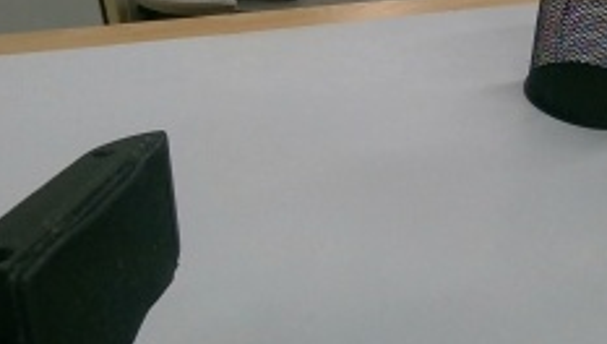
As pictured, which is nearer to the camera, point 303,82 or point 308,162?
point 308,162

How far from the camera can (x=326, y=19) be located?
1.698 feet

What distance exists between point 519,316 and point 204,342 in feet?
0.391

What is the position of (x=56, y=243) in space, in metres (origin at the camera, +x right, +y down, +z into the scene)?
(-0.027, 0.008, 0.068)

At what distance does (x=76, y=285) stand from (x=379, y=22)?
16.81 inches

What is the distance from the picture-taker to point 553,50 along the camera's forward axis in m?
0.321

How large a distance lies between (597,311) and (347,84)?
21.5cm

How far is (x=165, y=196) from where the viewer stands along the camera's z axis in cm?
9.2

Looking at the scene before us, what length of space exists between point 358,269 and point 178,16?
1.869 metres

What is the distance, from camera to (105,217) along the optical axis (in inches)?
2.99

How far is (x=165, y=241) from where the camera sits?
0.093 meters

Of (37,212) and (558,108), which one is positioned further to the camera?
(558,108)

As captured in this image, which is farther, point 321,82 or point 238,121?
point 321,82

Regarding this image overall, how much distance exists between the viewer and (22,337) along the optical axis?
0.209 ft

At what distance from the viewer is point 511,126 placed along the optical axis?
32.9 centimetres

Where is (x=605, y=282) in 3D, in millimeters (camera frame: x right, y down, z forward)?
(127, 47, 228)

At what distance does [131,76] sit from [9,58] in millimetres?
93

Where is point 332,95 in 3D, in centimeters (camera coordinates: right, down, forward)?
(1.9, -5.0, 36.4)

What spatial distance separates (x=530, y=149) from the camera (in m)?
0.309

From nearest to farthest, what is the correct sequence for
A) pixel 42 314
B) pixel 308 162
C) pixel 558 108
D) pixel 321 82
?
pixel 42 314 → pixel 308 162 → pixel 558 108 → pixel 321 82

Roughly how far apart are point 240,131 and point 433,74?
145 mm

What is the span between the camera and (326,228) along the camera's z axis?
0.864ft

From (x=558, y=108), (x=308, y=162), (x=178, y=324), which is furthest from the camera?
(x=558, y=108)
